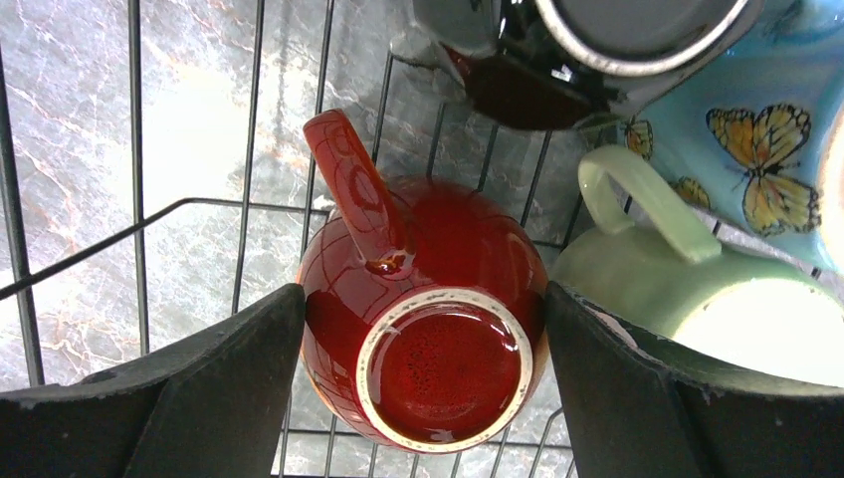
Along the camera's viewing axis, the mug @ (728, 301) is 13 centimetres out.
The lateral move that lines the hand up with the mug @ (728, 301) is 10 centimetres right.
